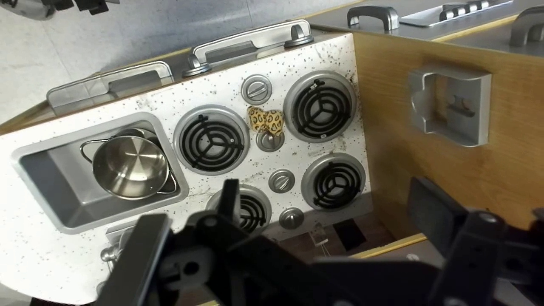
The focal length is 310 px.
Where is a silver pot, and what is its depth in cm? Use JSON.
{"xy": [129, 168], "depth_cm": 56.2}
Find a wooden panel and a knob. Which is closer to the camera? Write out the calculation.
Wooden panel: at (451, 164), depth ~ 39.3 cm
Knob: at (268, 144), depth ~ 57.1 cm
Comparison: 39.3 < 57.1
Closer: wooden panel
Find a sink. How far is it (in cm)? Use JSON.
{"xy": [72, 178], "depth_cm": 60.2}
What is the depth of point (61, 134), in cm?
50.5
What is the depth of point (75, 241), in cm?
59.6
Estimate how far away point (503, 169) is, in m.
0.318
